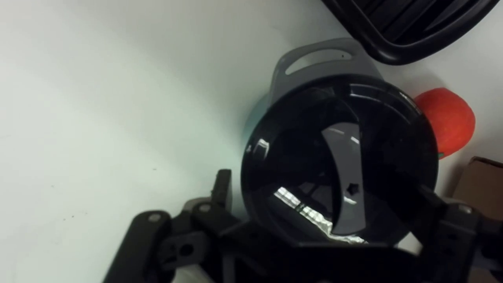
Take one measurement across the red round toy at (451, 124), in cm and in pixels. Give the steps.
True size ≈ 4.7 cm
Edge pixels: (436, 88), (461, 148)
Size in the image = √((461 - 436)² + (148 - 88)²) = 65 px
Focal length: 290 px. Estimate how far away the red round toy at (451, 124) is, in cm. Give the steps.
Distance = focal length · true size / size in the image = 290 · 4.7 / 65 = 21.0 cm
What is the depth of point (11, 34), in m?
0.205
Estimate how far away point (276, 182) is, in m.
0.159
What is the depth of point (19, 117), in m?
0.217
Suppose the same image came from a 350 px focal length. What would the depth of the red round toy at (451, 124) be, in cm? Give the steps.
Distance = focal length · true size / size in the image = 350 · 4.7 / 65 = 25.3 cm
